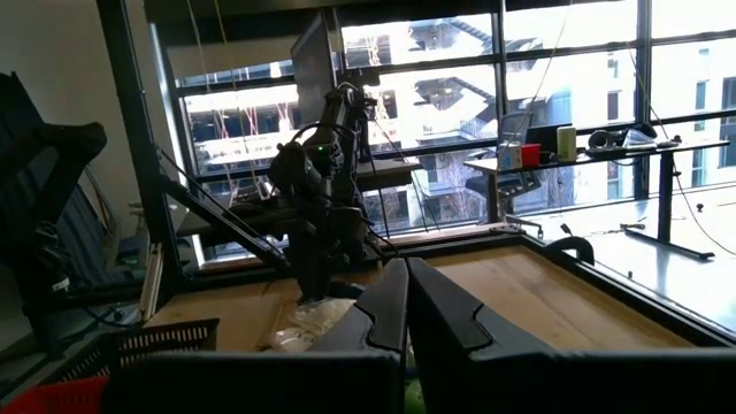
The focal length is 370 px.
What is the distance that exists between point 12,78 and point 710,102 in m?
5.71

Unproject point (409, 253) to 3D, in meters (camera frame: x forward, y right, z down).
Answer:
(0.780, 0.071, 0.097)

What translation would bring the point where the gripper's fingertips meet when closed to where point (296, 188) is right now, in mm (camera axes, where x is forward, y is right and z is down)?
(459, -132, -47)

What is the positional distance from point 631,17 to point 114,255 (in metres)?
4.81

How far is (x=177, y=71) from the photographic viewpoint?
3261 millimetres

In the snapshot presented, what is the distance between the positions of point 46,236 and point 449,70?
3.28 m

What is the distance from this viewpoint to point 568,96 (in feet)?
11.38

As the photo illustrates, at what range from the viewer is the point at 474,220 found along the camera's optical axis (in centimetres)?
362.1

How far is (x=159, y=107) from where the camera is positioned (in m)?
3.21

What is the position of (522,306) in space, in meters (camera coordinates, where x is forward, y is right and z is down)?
(0.532, 0.210, 0.142)

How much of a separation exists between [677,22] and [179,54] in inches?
177.07

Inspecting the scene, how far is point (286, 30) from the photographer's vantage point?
323.2 centimetres

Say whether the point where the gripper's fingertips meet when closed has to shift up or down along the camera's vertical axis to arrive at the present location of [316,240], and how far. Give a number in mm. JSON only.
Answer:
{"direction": "down", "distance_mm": 32}

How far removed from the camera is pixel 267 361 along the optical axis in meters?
0.04

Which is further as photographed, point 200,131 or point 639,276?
point 200,131

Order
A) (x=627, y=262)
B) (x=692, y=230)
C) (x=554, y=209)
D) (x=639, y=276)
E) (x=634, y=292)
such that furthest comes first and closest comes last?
(x=554, y=209)
(x=692, y=230)
(x=627, y=262)
(x=639, y=276)
(x=634, y=292)

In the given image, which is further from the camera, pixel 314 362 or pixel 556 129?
pixel 556 129

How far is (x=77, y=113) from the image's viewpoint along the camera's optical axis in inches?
123.25

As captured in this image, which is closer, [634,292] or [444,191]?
[634,292]

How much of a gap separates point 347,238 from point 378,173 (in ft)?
2.42

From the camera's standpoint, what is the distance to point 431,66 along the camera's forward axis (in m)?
3.42

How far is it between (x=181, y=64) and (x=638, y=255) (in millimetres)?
4000

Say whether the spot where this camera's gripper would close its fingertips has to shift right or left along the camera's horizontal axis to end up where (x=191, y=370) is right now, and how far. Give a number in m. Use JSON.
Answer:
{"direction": "left", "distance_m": 0.028}

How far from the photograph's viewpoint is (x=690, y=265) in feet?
8.02

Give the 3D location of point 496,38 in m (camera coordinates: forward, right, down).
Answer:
(3.389, 1.098, -1.538)

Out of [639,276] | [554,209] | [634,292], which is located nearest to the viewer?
[634,292]

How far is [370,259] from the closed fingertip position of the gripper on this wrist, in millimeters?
647
